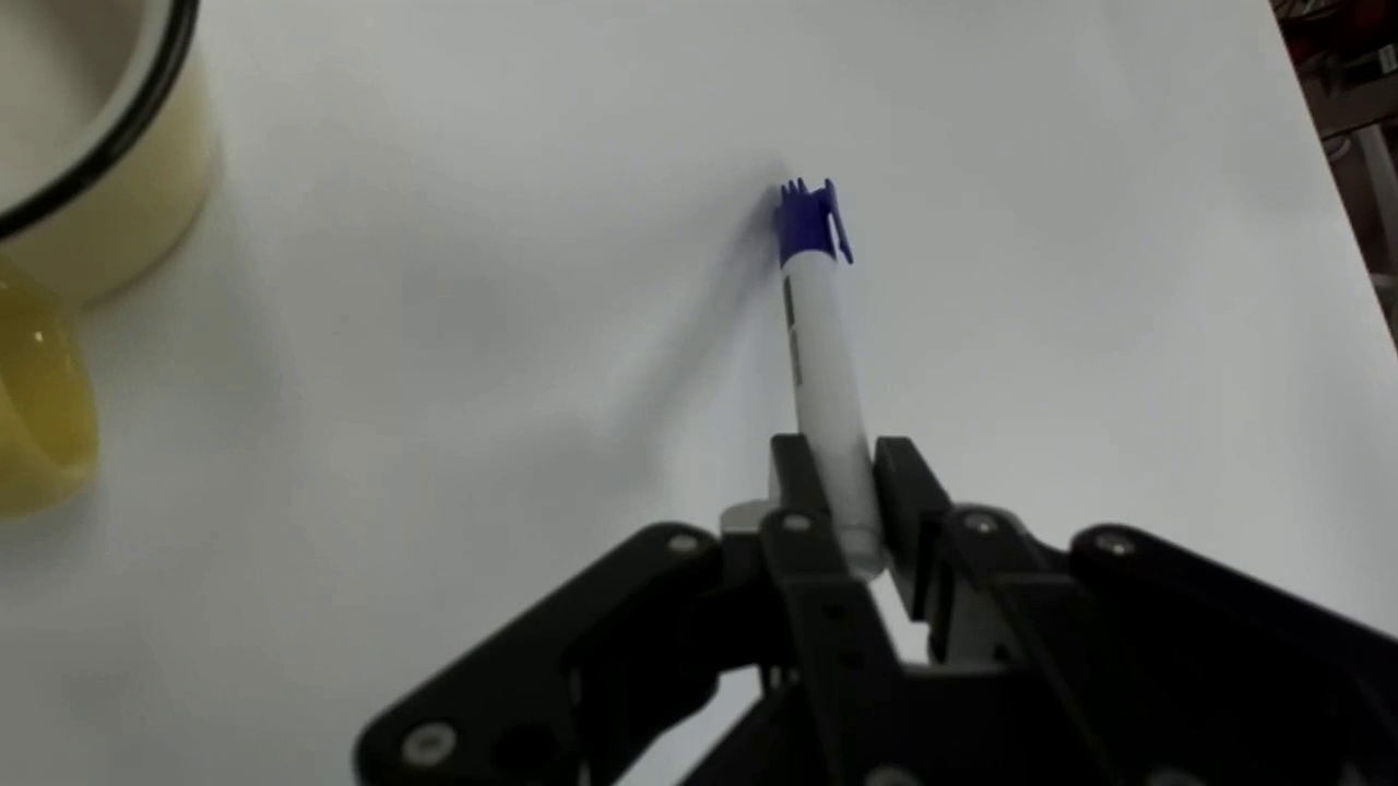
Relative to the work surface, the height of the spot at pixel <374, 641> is zero inches.
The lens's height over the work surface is eight inches.
